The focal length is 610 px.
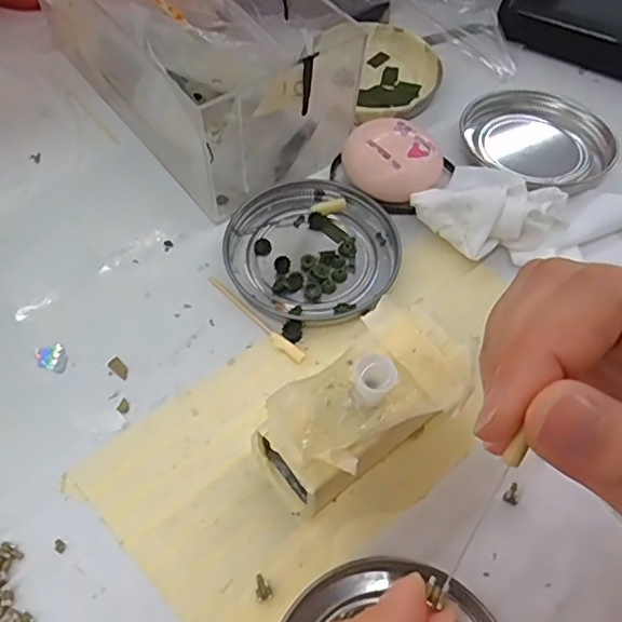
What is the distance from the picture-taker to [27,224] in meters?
0.29

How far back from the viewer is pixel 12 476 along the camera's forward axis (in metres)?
0.23

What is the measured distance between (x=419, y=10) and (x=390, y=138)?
14.1 cm

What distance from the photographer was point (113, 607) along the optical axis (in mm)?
207

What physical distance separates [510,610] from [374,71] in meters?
0.29

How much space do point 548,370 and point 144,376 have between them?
0.559ft

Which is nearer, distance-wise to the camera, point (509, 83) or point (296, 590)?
point (296, 590)

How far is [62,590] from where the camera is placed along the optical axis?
20.9 centimetres

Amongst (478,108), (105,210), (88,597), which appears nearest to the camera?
(88,597)

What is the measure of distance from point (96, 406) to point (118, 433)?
0.050ft

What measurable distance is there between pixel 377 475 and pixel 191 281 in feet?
0.39

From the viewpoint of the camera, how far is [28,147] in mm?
319

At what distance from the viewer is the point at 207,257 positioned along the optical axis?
0.28 meters

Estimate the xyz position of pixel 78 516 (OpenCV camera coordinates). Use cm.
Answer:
(-8.4, 7.5, 22.2)

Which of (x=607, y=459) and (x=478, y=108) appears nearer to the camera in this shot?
(x=607, y=459)

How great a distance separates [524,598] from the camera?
0.699 feet

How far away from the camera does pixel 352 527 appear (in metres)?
0.22

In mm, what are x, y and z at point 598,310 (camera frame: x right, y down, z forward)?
(64, 0, 135)

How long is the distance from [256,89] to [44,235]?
0.12 meters

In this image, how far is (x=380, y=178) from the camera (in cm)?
29.3

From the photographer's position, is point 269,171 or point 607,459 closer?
point 607,459

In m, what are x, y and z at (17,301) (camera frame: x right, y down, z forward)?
(-0.129, -0.004, 0.269)

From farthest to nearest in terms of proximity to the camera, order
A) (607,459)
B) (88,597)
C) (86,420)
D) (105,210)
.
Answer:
(105,210) → (86,420) → (88,597) → (607,459)
